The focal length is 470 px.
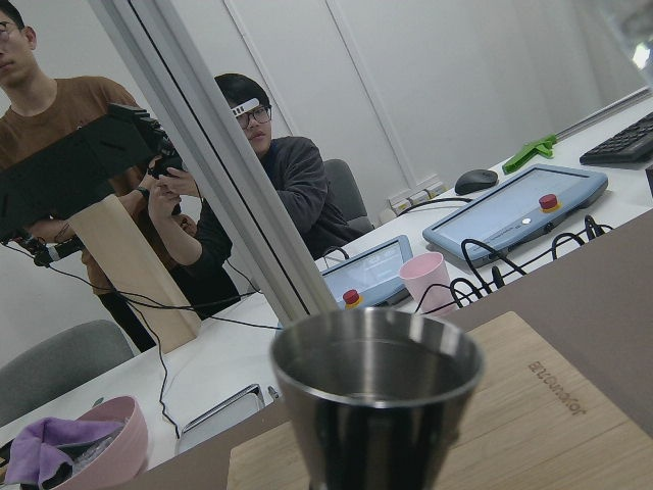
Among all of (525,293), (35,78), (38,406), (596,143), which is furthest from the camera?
(35,78)

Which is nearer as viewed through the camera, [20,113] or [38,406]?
[38,406]

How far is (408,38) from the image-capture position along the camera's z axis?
2.286 metres

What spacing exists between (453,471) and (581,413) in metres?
0.101

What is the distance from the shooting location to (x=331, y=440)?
18.1 centimetres

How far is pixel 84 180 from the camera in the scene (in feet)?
3.394

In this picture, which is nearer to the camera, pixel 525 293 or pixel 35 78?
pixel 525 293

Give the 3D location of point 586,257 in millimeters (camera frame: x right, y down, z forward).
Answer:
(289, 11, 529)

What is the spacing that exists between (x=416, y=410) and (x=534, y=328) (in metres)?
0.357

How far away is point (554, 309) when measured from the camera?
0.478 meters

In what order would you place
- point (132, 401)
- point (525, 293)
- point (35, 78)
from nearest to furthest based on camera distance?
point (525, 293) < point (132, 401) < point (35, 78)

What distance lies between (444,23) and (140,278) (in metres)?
1.927

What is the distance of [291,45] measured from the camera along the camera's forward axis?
2.216 meters

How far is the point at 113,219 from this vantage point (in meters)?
1.082

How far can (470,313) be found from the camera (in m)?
0.535

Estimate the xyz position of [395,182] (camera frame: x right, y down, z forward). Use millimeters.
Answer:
(357, -342, 2481)

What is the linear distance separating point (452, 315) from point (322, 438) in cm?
39.0

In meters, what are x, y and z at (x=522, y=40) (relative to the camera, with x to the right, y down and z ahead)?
(0.975, -1.032, 2.357)

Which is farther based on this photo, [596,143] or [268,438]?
[596,143]

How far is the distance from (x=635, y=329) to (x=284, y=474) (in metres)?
0.335

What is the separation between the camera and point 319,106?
2312 mm

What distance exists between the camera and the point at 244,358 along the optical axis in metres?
0.955

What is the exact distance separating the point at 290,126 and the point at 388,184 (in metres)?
0.586
